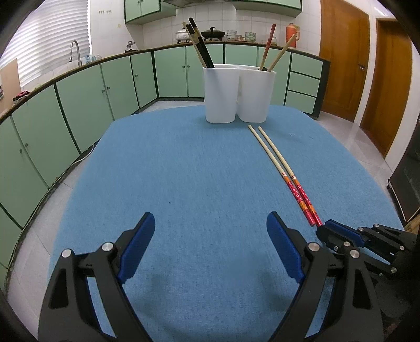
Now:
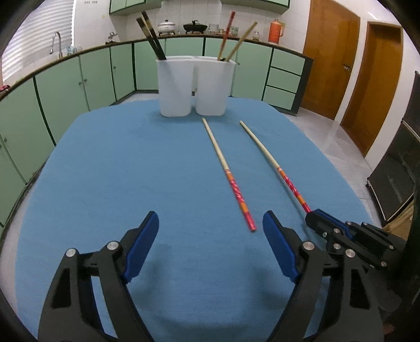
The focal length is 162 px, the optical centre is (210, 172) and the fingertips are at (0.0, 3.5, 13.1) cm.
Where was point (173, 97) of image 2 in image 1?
[220, 105]
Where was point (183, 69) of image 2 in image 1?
[230, 77]
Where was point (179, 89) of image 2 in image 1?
[225, 97]
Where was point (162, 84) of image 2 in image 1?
[209, 91]
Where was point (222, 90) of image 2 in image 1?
[265, 99]
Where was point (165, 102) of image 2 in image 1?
[211, 109]
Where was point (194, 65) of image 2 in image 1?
[240, 74]
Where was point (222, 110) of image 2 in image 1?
[264, 117]
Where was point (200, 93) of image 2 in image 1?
[244, 101]
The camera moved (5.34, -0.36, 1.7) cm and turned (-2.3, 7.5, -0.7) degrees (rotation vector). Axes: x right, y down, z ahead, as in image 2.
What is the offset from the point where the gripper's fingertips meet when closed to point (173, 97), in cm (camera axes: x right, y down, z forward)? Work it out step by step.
In image 1: (220, 105)
Lens distortion: too large to triangulate
Depth by eye ≈ 28.6 cm
Right of the camera ≈ -7.2 cm
Down from the camera ≈ -14.5 cm
Offset = (right, down, depth) - fingertips = (-7.2, -14.5, 28.6) - (0.0, 3.5, 13.1) = (-7.2, -18.0, 15.5) cm
Would the fingertips close on that exact spot? no
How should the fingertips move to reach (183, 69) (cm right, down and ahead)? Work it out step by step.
In image 1: (230, 77)
Lens distortion: too large to triangulate
Depth by eye ≈ 24.5 cm
Right of the camera ≈ -4.9 cm
Down from the camera ≈ -18.5 cm
Offset = (right, down, depth) - fingertips = (-4.9, -18.5, 24.5) - (0.0, 3.5, 13.1) = (-4.9, -22.0, 11.4) cm
Would the fingertips close on that exact spot? no
